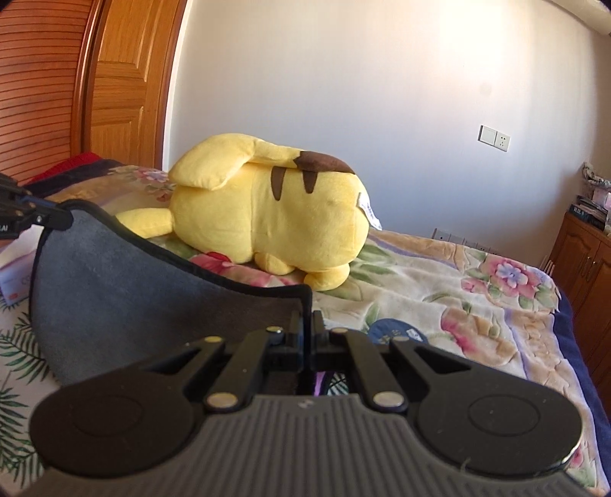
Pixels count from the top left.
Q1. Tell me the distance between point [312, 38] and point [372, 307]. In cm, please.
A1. About 139.1 cm

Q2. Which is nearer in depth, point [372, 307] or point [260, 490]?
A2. Point [260, 490]

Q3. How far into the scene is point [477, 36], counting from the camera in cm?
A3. About 89.9 cm

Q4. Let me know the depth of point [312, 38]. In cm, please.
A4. About 116.4 cm

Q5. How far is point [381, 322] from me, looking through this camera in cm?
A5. About 28.4 cm

